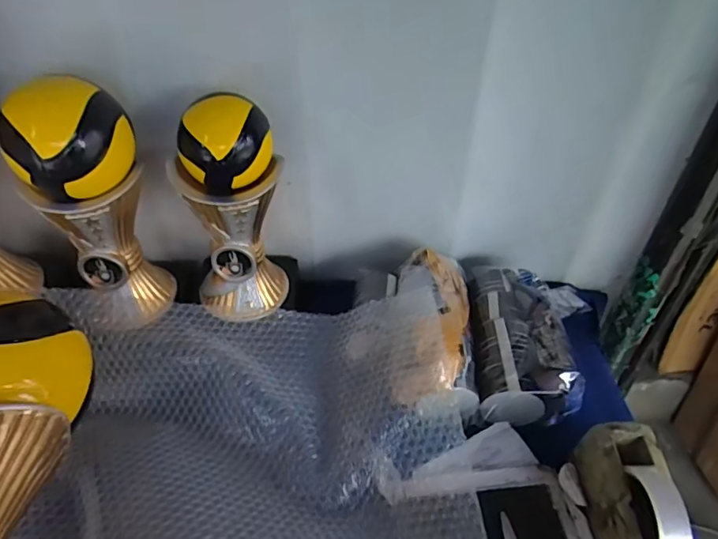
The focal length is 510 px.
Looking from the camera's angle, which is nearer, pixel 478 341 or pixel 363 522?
pixel 363 522

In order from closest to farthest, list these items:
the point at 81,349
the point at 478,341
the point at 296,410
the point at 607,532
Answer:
the point at 607,532 → the point at 81,349 → the point at 296,410 → the point at 478,341

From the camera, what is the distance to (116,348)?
0.61 metres

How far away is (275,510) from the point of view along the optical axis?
528 millimetres

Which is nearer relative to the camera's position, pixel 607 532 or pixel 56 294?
pixel 607 532

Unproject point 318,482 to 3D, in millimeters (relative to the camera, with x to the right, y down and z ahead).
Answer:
(-44, 230, 554)

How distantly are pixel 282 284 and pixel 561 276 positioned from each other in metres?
0.45

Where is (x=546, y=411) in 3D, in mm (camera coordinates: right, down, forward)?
(223, 169, 607)

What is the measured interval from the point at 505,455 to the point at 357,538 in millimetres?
187

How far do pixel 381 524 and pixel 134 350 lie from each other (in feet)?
1.14

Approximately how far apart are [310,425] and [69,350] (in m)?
0.27

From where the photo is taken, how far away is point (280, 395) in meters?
0.60

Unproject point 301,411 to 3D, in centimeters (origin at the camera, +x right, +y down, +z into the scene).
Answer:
(-6.7, 16.5, 59.6)

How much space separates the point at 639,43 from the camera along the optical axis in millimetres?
621

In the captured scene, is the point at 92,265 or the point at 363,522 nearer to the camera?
the point at 363,522

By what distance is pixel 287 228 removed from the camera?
0.74 metres

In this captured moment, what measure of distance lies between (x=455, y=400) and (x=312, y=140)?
14.27 inches

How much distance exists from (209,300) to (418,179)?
1.060 ft

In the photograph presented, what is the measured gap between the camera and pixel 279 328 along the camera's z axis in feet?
2.18

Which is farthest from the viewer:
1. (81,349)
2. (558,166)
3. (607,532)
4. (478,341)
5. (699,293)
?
(699,293)

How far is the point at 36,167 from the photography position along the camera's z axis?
49.7cm

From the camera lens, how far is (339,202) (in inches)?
28.70

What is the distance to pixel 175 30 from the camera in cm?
57.3
